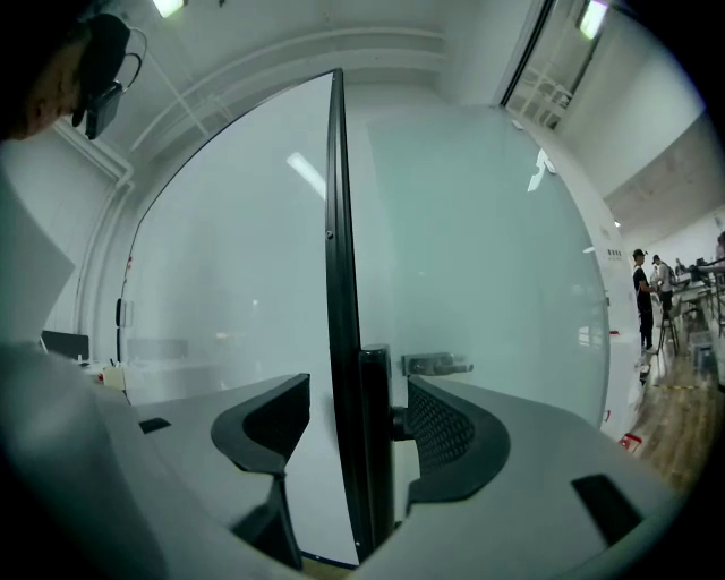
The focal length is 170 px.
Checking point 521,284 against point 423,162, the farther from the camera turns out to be point 423,162.
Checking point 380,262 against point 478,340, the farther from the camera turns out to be point 380,262.
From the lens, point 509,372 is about 16.6 in away.
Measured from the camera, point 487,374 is 17.4 in away.
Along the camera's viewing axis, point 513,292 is 18.0 in out.
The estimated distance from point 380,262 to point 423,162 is 19.6 in.
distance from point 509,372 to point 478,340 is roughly 6.3 in
